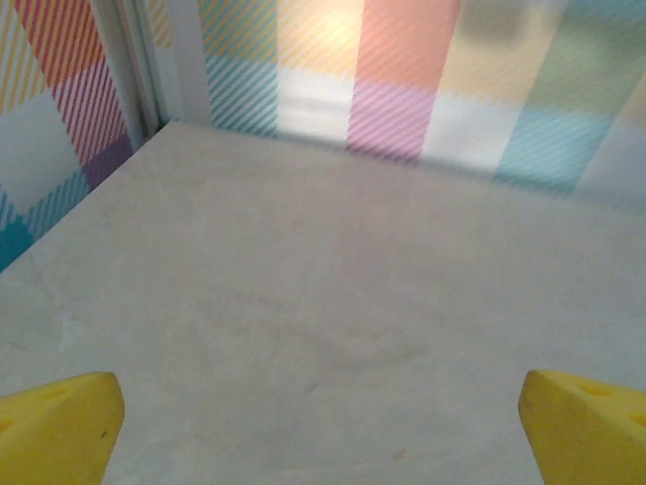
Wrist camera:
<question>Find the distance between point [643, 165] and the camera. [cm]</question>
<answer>40.7</answer>
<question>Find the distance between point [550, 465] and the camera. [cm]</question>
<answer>8.3</answer>
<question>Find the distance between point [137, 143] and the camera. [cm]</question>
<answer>50.7</answer>
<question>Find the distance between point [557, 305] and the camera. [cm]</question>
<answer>31.6</answer>
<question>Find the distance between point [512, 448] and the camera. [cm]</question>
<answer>23.5</answer>
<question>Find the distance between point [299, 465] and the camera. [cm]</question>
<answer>22.1</answer>
